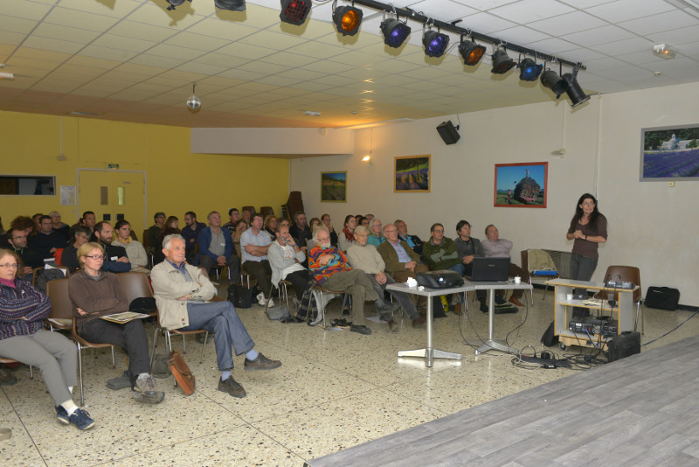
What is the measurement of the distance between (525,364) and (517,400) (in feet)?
5.28

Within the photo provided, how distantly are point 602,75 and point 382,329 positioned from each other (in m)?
4.37

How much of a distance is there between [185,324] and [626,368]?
3.38m

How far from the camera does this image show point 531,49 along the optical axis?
6.05 m

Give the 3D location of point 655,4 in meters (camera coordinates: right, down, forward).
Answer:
(2.61, -1.95, 4.66)

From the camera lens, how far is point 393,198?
11.7 m

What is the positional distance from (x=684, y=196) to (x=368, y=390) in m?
5.74

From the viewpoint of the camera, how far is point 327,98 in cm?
874

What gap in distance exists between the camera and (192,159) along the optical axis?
488 inches

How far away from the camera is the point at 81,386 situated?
389cm

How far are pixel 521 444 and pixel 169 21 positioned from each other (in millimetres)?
4648

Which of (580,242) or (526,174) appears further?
(526,174)

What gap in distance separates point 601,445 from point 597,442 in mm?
28

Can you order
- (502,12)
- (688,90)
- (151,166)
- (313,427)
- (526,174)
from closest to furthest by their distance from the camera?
1. (313,427)
2. (502,12)
3. (688,90)
4. (526,174)
5. (151,166)

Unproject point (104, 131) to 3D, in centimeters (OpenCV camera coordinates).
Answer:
(-506, -210, 1128)

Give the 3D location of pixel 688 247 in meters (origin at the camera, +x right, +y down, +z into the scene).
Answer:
(4.63, 0.18, 7.46)

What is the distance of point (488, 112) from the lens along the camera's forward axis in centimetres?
971

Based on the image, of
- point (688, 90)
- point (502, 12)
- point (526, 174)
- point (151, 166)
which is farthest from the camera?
point (151, 166)

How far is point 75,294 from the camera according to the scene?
4117 millimetres

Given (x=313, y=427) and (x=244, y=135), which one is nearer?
(x=313, y=427)

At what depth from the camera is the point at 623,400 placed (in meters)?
3.32

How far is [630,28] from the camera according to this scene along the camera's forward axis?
17.3 ft
